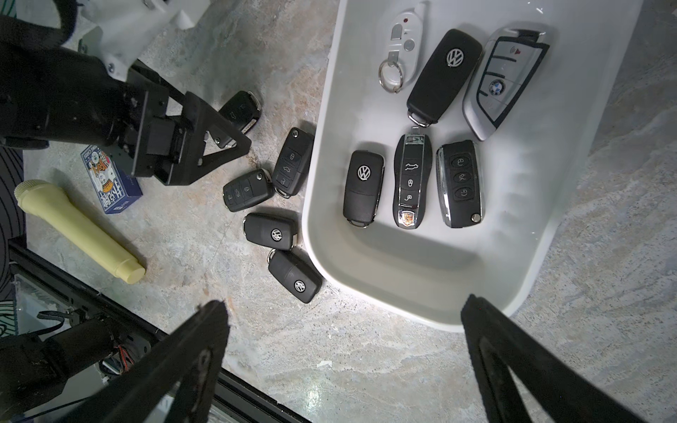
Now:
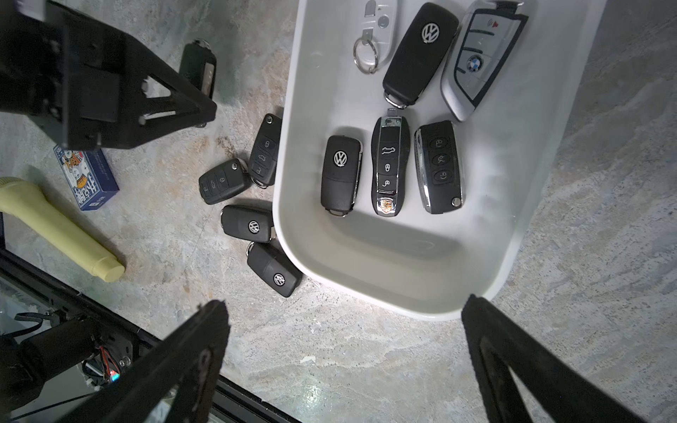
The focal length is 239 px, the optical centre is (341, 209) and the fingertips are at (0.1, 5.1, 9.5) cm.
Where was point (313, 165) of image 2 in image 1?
[337, 178]
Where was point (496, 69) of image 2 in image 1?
[518, 93]
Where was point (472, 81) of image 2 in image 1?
[494, 104]
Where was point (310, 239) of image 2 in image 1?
[332, 247]
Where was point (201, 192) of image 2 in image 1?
[225, 200]
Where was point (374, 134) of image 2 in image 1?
[397, 150]
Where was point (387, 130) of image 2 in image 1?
[410, 148]
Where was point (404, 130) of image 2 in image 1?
[426, 148]
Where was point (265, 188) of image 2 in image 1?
[288, 198]
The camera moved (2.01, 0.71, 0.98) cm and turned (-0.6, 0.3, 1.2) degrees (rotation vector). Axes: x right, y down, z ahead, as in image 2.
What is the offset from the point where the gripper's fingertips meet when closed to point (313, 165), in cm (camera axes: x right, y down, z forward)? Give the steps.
Same point in image 1: (337, 178)
Lens distortion: small
With the camera's turn undone = (337, 178) rotated by (0.6, -0.3, -1.2) degrees = (335, 176)
Parallax in x = 335 - 313 = 22 px
Pixels from centre = 335 - 341 = -6 px
Depth = (focal length * move right - pixels from centre * move ahead) / parallax = (239 * 2.01 - (-6) * 0.98) / 22 = (480.39 - (-5.88)) / 22 = 486.27 / 22 = 22.1 cm
Right of the camera: about -2.6 cm
Down from the camera: about -3.8 cm
Offset = (right, down, depth) - fingertips = (-2.6, -3.8, 22.1) - (0.1, 5.1, 9.5) = (-2.7, -8.9, 12.6) cm
Between the fingers? no
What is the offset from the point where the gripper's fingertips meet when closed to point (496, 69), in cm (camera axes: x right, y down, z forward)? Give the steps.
Same point in image 1: (518, 93)
Lens distortion: small, but non-square pixels can throw off triangulation
Estimated depth: about 17.7 cm
Right of the camera: about 11.6 cm
Down from the camera: about -9.7 cm
Offset = (right, down, depth) - fingertips = (11.6, -9.7, 17.7) - (0.1, 5.1, 9.5) = (11.5, -14.8, 8.2) cm
Between the fingers? no
